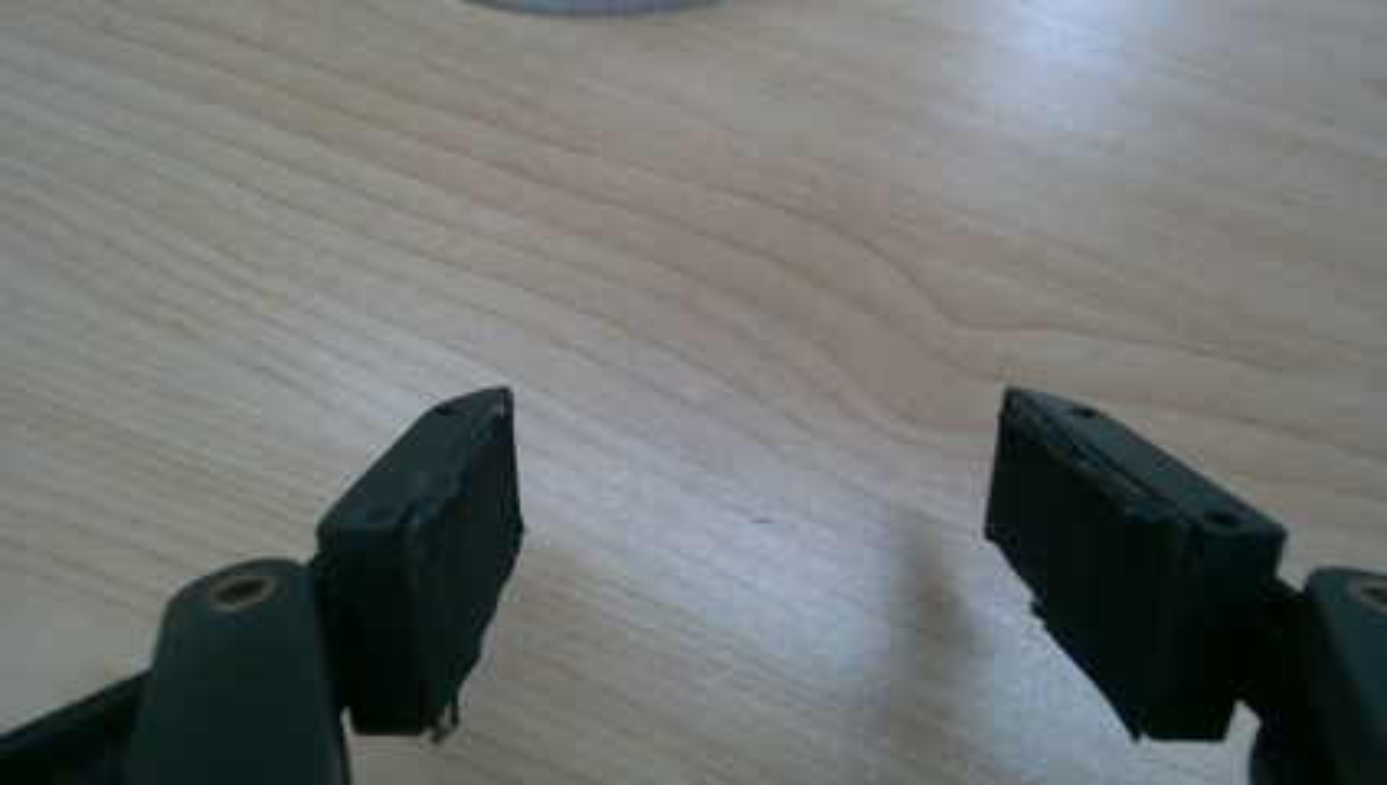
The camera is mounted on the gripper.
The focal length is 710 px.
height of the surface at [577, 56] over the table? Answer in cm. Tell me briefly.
The surface at [577, 56] is 0cm above the table.
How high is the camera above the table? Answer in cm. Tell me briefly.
The lens's height over the table is 12cm.
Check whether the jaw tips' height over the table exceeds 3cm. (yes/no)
no
